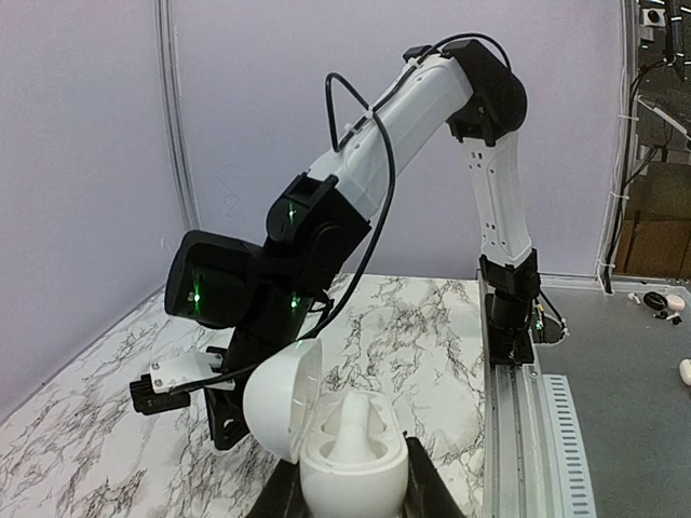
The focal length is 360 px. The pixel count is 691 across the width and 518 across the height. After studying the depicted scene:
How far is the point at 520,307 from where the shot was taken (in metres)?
0.509

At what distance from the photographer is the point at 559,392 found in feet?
1.400

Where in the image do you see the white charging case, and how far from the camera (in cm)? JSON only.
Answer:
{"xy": [351, 473], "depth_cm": 6.2}

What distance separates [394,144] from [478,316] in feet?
1.337

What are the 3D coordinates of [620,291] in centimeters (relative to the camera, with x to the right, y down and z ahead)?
(57.1, 5.5, 63.1)

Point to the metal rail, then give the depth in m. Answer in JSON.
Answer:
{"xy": [519, 410], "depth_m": 0.410}

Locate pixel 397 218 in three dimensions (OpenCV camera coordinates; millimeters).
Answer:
(99, -103, 782)

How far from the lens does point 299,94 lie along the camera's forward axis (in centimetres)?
72.0

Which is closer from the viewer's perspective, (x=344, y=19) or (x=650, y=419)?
(x=650, y=419)

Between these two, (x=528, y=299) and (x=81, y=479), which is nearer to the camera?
(x=81, y=479)

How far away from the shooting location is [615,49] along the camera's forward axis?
48.8 centimetres

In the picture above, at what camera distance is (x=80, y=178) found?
0.577 metres

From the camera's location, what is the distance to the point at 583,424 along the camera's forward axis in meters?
0.368

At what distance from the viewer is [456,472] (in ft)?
1.121

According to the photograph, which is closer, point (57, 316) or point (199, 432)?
point (199, 432)

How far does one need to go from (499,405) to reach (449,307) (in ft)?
0.792

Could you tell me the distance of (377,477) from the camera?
6.2 cm

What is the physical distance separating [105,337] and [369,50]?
78.4cm

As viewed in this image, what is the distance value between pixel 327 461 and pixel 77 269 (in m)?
0.753
